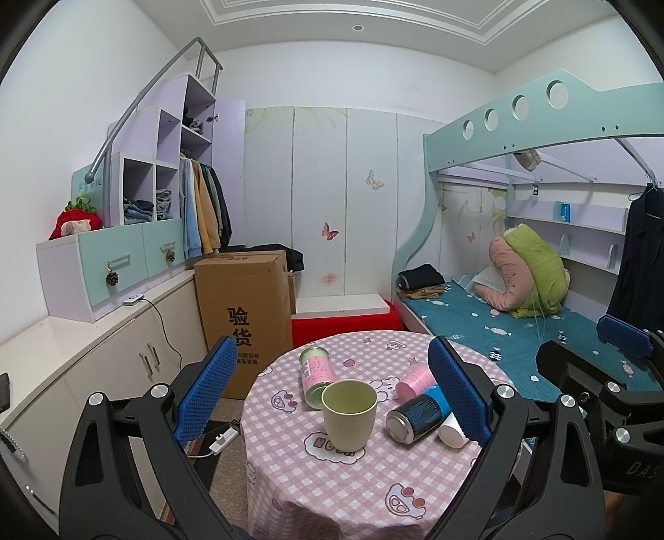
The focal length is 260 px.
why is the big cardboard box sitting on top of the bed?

It isn't, it's on the floor by the cabinets

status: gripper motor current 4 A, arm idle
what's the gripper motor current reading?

4 A

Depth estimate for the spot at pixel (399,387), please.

Roughly 42.7 cm

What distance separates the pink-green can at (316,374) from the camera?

Roughly 43.4 cm

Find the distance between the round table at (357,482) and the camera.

Roughly 26.0 cm

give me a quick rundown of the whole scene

It's a bedroom with a round table in front, covered in a pink checked cloth with a cup and several cans on it. A bed with a teal frame is on the right, and cabinets with hanging clothes are on the left. A large cardboard box stands behind the table, and the gripper arms show in the foreground.

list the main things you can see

Round table, cup, cans, cardboard box, bed, cabinets, clothes

